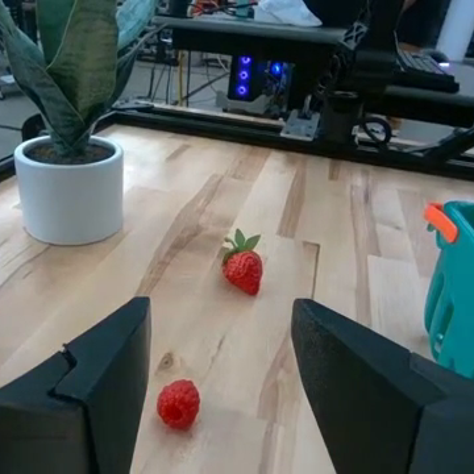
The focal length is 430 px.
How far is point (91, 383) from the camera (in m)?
0.06
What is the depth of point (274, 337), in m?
0.34
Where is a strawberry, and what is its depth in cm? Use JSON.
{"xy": [242, 266], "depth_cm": 37.7}
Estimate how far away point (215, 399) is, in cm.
28.0
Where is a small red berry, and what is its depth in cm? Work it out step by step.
Location: (178, 403)
Edge pixels: (178, 379), (178, 431)
Span in pixels = 431 - 379 = 52 px
Actual span ≈ 3.0 cm
Depth = focal length · actual span / span in pixels = 430 · 3.0 / 52 = 24.8 cm
